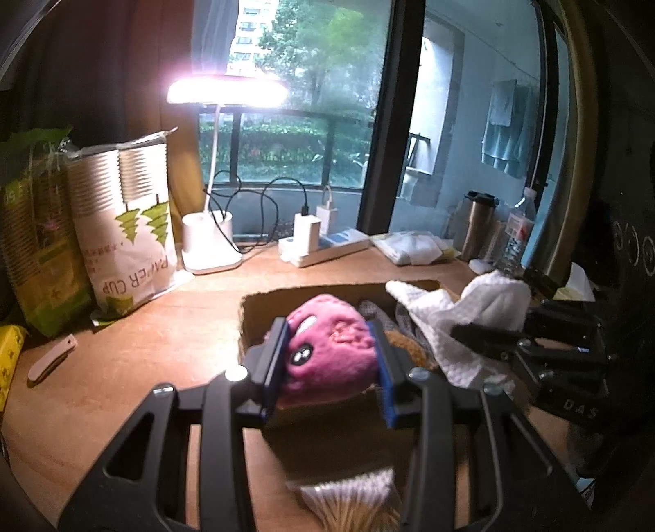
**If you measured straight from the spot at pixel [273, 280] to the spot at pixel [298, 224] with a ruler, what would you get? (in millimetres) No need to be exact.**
~107 mm.

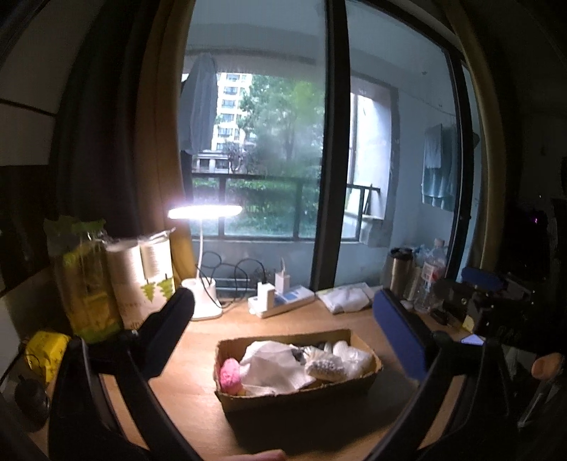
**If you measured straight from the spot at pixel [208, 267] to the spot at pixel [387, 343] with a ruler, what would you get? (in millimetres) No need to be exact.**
~504 mm.

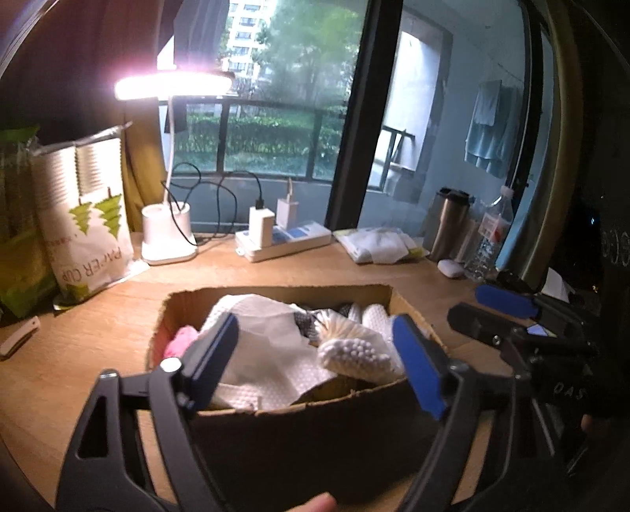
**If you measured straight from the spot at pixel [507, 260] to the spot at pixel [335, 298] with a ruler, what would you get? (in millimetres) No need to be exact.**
~939 mm.

